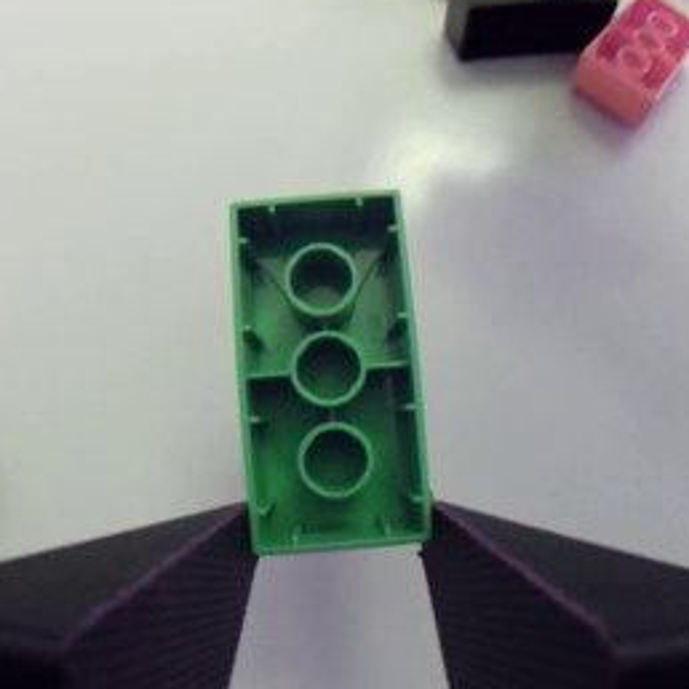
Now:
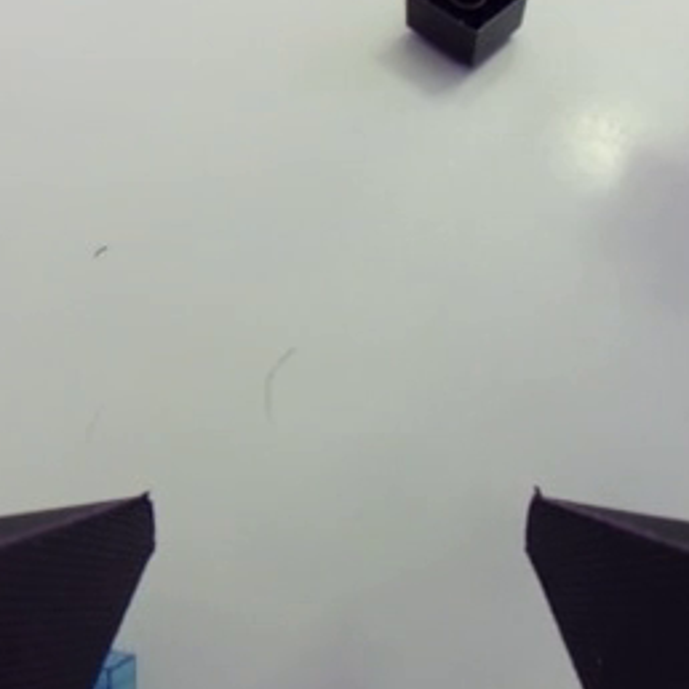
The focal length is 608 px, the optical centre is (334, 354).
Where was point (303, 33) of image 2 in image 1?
out of view
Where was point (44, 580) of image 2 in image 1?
on the gripper
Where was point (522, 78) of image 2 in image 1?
out of view
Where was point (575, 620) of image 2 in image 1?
on the gripper
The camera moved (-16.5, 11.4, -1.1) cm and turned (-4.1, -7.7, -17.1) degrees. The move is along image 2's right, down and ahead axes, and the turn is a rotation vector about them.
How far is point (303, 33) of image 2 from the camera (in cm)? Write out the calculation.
In image 1: out of view, so can't triangulate
Depth ≈ 20.9 cm
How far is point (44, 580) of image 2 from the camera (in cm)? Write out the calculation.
In image 1: it moves with the camera, so can't triangulate
Depth ≈ 7.2 cm
